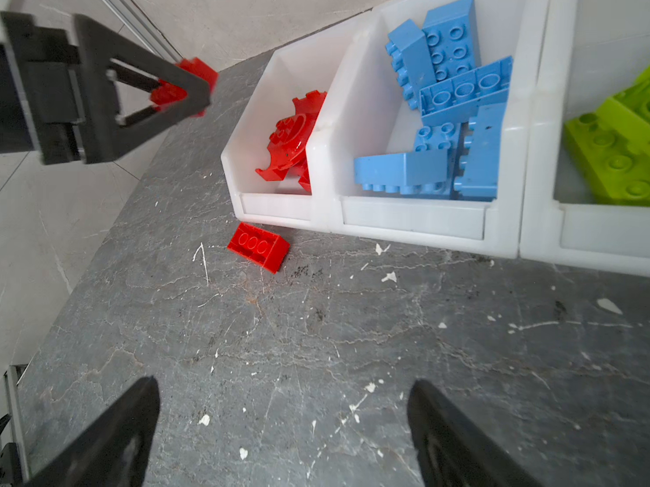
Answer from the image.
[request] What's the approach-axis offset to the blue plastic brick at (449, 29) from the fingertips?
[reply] 18.9 cm
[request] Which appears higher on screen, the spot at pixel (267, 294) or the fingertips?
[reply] The spot at pixel (267, 294)
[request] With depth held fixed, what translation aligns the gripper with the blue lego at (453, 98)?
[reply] Right by 13.9 cm; up by 6.5 cm
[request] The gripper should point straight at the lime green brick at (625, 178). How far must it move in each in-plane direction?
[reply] Right by 17.4 cm; up by 4.0 cm
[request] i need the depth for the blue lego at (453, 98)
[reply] 23.7 cm
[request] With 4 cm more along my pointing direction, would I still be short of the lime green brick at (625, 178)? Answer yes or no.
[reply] Yes
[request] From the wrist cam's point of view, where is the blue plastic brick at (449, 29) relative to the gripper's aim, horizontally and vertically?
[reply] Right by 12.4 cm; up by 11.0 cm
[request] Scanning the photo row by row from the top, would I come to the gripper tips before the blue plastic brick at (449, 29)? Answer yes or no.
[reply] No
